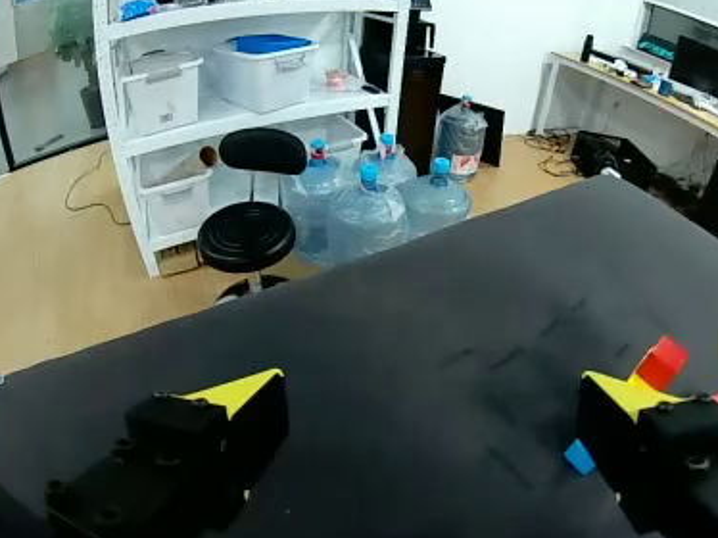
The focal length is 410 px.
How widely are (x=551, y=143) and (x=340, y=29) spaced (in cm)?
180.3

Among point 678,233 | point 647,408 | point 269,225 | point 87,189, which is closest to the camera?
point 647,408

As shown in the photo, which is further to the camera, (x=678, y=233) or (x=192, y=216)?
(x=192, y=216)

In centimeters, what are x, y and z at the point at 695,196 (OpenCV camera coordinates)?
(221.9, -43.7, 196.9)

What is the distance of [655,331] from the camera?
0.414 meters

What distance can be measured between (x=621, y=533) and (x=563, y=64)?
8.826ft

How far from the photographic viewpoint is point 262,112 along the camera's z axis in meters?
1.347

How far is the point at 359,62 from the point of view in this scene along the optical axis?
5.769 feet

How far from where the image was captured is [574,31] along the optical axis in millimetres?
2122

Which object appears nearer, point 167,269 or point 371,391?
point 371,391

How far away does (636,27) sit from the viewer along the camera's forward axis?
7.086 feet

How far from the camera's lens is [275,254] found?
1.151 m

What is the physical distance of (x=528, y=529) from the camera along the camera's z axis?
261mm

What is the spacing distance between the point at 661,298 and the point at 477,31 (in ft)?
6.760

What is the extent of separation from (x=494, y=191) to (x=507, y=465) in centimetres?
193.3

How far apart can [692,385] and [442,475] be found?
0.322 metres

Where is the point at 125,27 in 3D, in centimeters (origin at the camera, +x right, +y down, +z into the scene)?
(-76.6, -69.8, 93.5)

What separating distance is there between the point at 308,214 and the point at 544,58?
1.990 m

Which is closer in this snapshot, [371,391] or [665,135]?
[371,391]

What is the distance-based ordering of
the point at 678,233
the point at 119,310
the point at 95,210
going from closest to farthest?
the point at 678,233 < the point at 119,310 < the point at 95,210

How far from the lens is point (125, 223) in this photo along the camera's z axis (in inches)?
71.22

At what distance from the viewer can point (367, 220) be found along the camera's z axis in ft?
4.202

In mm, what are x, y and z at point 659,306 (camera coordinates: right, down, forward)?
(413, 64, 449)
